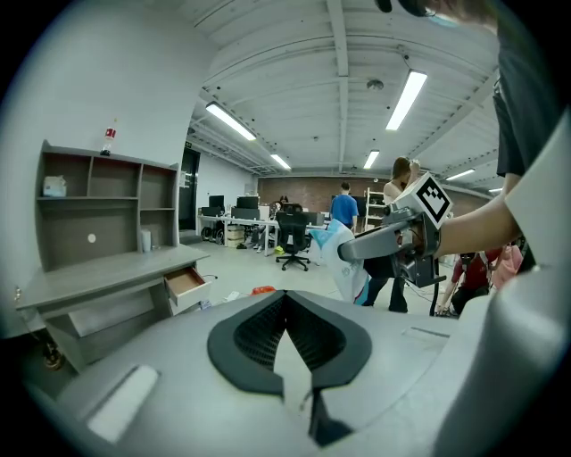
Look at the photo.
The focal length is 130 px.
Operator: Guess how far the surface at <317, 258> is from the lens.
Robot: I'd say 9.5 ft.
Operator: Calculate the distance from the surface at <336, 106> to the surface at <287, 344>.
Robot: Best guess: 10.4 ft.
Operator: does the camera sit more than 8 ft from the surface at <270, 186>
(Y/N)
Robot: Y.
